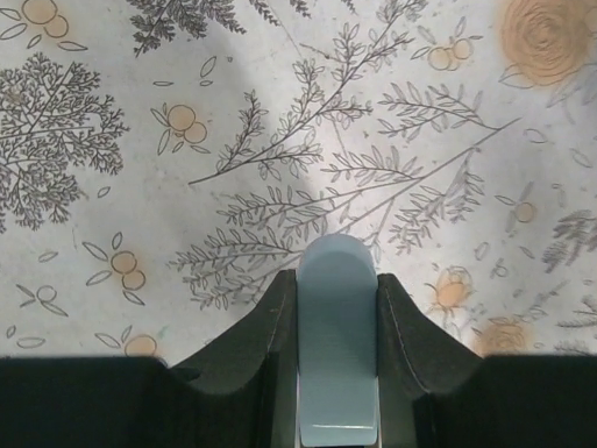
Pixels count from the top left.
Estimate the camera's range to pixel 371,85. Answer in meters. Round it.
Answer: 0.20 m
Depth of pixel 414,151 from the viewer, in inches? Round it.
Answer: 8 in
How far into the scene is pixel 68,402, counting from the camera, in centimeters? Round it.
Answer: 3 cm
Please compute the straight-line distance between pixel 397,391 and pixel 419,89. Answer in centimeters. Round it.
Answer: 14 cm
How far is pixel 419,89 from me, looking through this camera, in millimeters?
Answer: 199 mm
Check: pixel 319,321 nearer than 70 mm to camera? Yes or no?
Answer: No
